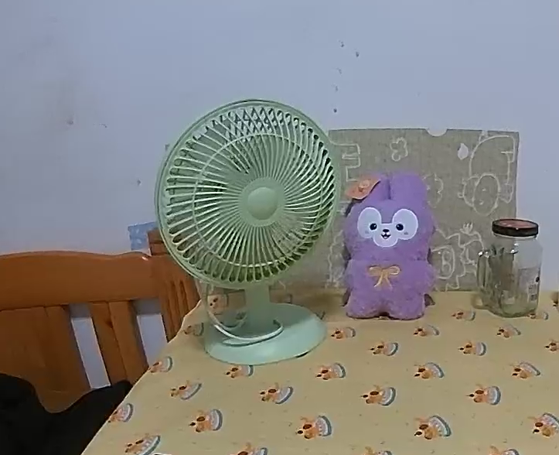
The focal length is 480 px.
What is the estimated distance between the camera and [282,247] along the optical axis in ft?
1.841

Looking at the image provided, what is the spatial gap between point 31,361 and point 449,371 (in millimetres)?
876

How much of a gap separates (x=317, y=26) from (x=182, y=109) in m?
0.258

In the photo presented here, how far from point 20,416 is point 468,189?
0.897 m

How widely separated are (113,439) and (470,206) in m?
0.634

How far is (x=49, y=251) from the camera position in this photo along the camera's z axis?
0.877 m

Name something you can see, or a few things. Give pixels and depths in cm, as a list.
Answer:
- green fan (249, 215): 51.2 cm

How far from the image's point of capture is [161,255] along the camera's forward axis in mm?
822

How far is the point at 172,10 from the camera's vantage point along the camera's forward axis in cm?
76.6

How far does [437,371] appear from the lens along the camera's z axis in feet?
1.703

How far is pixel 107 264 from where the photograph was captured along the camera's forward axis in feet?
2.777

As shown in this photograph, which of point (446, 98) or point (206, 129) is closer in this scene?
point (206, 129)

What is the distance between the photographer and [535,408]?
1.352 feet

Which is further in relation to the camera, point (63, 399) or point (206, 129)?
point (63, 399)

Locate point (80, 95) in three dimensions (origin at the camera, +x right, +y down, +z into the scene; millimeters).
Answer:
(-379, -258, 822)

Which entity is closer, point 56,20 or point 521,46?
point 521,46

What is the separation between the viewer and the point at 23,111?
0.847 metres

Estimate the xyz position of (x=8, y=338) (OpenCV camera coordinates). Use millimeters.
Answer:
(-626, 208, 934)
